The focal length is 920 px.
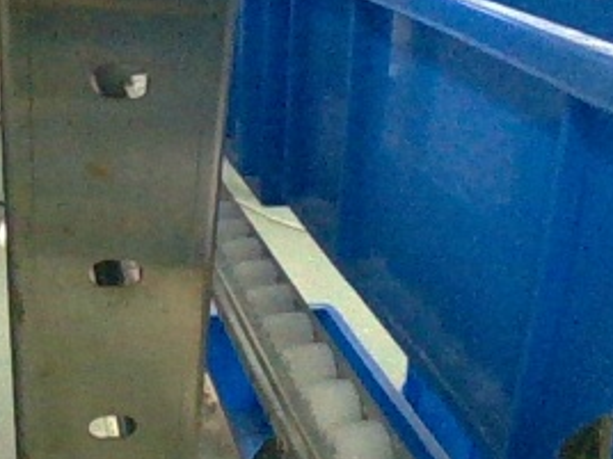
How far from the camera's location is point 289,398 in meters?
0.434

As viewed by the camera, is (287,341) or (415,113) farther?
(287,341)

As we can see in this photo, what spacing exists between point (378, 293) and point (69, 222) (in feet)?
0.829

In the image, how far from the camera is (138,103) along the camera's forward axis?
0.202 meters

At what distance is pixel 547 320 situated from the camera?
1.011 feet

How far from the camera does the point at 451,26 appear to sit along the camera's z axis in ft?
1.059

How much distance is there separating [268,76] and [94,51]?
394 millimetres

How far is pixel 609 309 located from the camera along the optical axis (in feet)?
0.929

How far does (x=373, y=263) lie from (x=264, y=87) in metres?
0.183

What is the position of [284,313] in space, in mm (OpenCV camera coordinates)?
(-13, 49, 531)

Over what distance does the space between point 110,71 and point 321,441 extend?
240 millimetres

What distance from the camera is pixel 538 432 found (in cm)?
31.3

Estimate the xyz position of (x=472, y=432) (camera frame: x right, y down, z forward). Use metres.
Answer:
(0.064, 0.080, 0.354)

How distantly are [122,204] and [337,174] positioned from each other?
29.8cm

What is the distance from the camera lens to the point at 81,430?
0.242 metres

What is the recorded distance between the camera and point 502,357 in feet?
1.100

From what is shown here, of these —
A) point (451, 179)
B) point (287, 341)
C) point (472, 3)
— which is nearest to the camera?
point (472, 3)

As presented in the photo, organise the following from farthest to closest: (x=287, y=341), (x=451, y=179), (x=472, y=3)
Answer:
(x=287, y=341), (x=451, y=179), (x=472, y=3)

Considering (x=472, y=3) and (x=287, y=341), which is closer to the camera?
(x=472, y=3)

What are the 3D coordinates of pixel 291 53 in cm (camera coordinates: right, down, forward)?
(-0.9, -10.6, 56.2)

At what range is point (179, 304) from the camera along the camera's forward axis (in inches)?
9.04

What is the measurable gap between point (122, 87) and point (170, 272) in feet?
0.159
